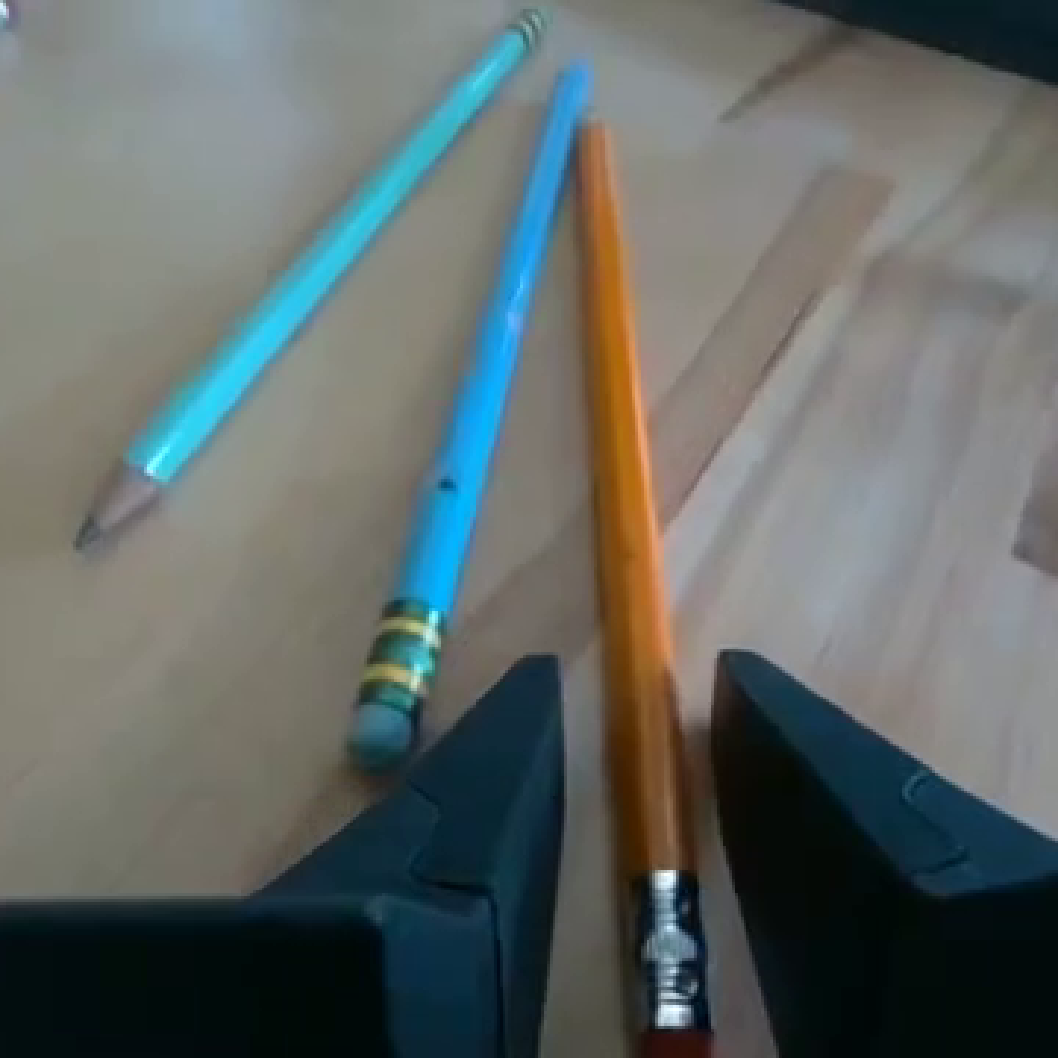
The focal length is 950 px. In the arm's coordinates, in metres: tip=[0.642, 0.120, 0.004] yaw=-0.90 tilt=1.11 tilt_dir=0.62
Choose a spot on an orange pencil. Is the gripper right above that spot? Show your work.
Orange pencil: at (612, 501)
Going straight down, the gripper lands at: (632, 693)
Gap right in the image ≈ -0.001 m
Gap up in the image ≈ 0.029 m
Image right, in the arm's axes = (cos(yaw), sin(yaw)) = (cos(-0.90), sin(-0.90)) = (0.622, -0.783)
Image up, in the arm's axes = (-sin(yaw), cos(yaw)) = (0.783, 0.622)
Move = gap right * image right + gap up * image up = -0.001 * (0.622, -0.783) + 0.029 * (0.783, 0.622) = (0.022, 0.019) m
Target = tip + move = (0.642, 0.120) + (0.022, 0.019) = (0.664, 0.139) m
Length of the move = sqrt(0.022^2 + 0.019^2) = 0.029 m
Lined up (within 0.02 m)? 0.029 >= 0.02, so no
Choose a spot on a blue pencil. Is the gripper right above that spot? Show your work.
Blue pencil: at (483, 383)
Going straight down, the gripper lands at: (632, 693)
Gap right in the image ≈ -0.020 m
Gap up in the image ≈ 0.053 m
Image right, in the arm's axes = (cos(yaw), sin(yaw)) = (cos(-0.90), sin(-0.90)) = (0.622, -0.783)
Image up, in the arm's axes = (-sin(yaw), cos(yaw)) = (0.783, 0.622)
Move = gap right * image right + gap up * image up = -0.020 * (0.622, -0.783) + 0.053 * (0.783, 0.622) = (0.029, 0.049) m
Target = tip + move = (0.642, 0.120) + (0.029, 0.049) = (0.671, 0.169) m
Length of the move = sqrt(0.029^2 + 0.049^2) = 0.057 m
Lined up (within 0.02 m)? 0.057 >= 0.02, so no
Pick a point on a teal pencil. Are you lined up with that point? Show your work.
Teal pencil: at (318, 280)
Going straight down, the gripper lands at: (632, 693)
Gap right in the image ≈ -0.048 m
Gap up in the image ≈ 0.075 m
Image right, in the arm's axes = (cos(yaw), sin(yaw)) = (cos(-0.90), sin(-0.90)) = (0.622, -0.783)
Image up, in the arm's axes = (-sin(yaw), cos(yaw)) = (0.783, 0.622)
Move = gap right * image right + gap up * image up = -0.048 * (0.622, -0.783) + 0.075 * (0.783, 0.622) = (0.029, 0.084) m
Target = tip + move = (0.642, 0.120) + (0.029, 0.084) = (0.671, 0.204) m
Length of the move = sqrt(0.029^2 + 0.084^2) = 0.089 m
Lined up (within 0.02 m)? 0.089 >= 0.02, so no
